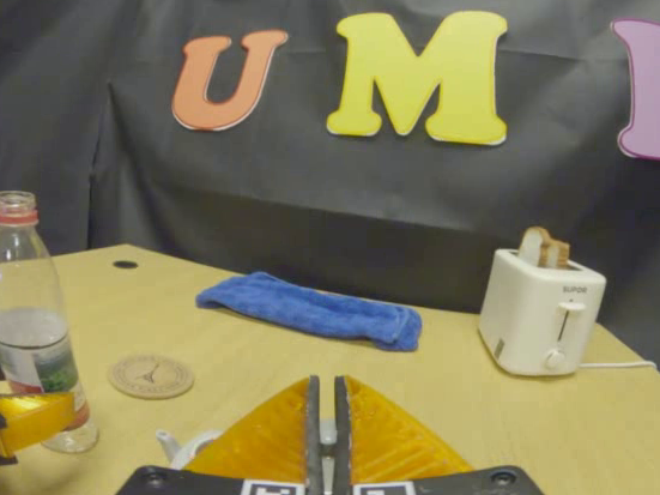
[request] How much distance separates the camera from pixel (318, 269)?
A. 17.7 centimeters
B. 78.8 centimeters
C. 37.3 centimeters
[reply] B
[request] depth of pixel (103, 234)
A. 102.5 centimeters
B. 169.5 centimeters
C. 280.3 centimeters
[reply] A
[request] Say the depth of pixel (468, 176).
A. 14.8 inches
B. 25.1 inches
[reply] B
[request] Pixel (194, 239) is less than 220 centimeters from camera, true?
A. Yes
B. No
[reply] A
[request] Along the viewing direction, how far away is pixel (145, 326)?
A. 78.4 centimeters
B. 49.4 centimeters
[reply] B
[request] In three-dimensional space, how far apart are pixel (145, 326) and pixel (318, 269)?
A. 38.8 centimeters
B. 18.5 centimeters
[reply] A
